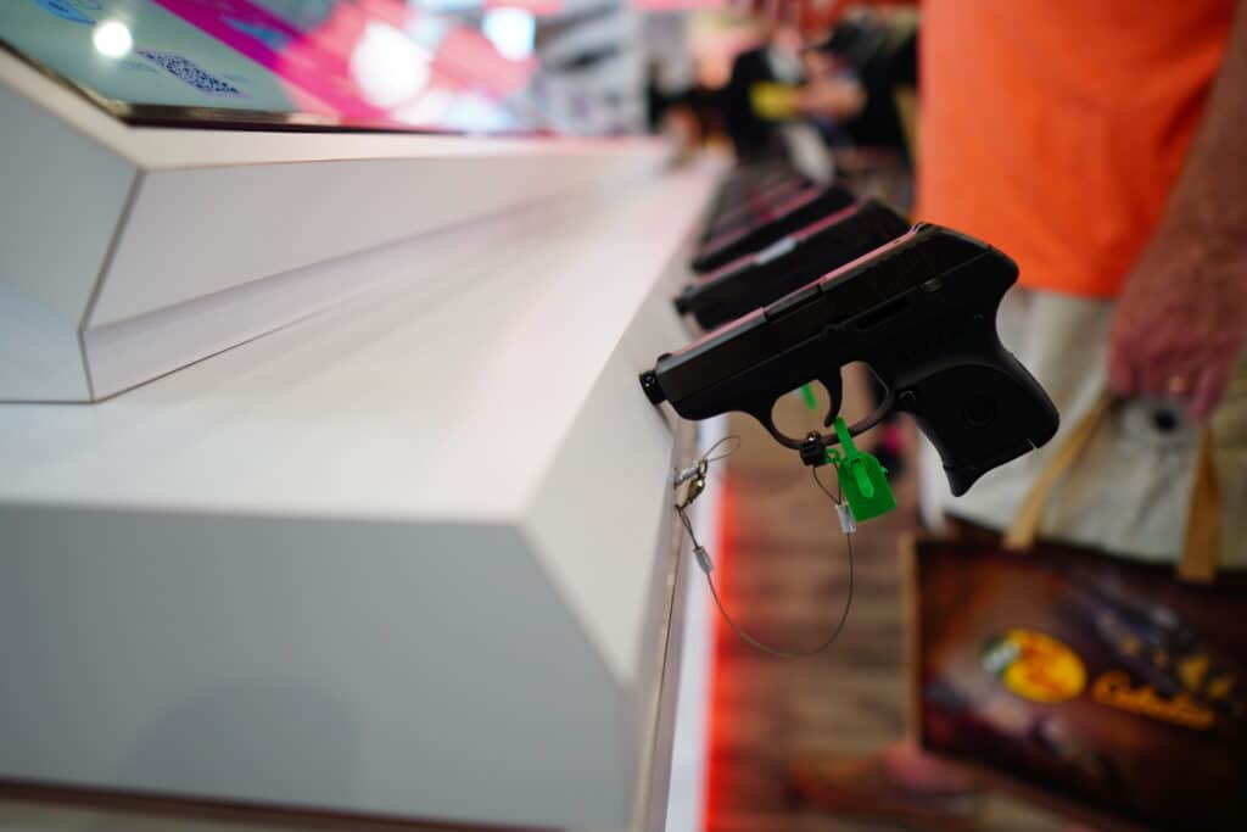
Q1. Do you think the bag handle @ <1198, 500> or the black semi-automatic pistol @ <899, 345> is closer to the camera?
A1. the black semi-automatic pistol

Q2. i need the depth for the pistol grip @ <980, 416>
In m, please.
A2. 0.303 m

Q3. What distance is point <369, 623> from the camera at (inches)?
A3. 8.8 in

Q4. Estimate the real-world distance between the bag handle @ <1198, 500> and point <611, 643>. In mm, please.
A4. 487 mm

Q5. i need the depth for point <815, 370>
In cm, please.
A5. 28.6 cm

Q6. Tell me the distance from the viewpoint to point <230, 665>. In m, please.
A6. 0.235 m

